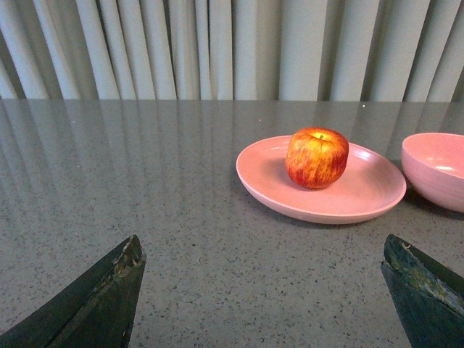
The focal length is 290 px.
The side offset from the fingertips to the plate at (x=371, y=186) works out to 159 mm to the right.
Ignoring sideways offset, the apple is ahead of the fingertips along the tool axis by 200 mm.
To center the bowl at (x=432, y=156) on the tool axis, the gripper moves 254 mm to the right and 93 mm down.
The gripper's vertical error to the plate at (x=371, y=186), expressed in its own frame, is 112 mm down.
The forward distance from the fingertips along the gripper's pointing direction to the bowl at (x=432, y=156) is 261 mm.
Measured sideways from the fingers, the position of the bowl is 254 mm to the right.
